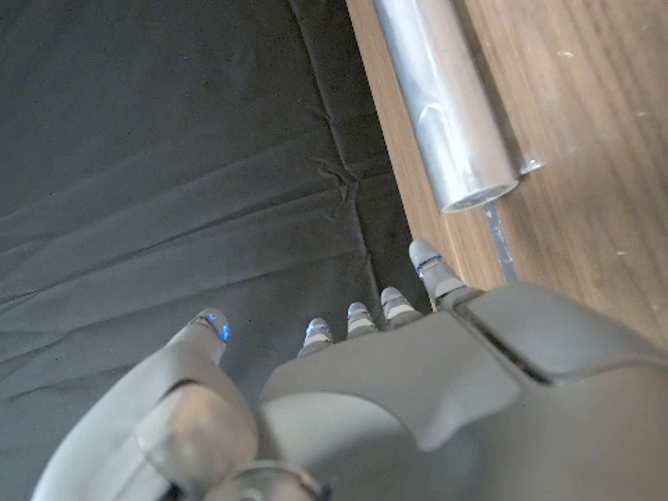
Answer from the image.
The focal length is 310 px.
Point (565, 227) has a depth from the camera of 0.176 m.
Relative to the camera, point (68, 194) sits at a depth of 0.565 m.
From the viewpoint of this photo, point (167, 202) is 0.550 m away.
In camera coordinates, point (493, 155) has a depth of 0.199 m.
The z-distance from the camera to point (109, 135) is 0.576 m.
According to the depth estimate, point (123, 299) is 0.531 m from the camera.
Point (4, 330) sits 0.534 m from the camera.
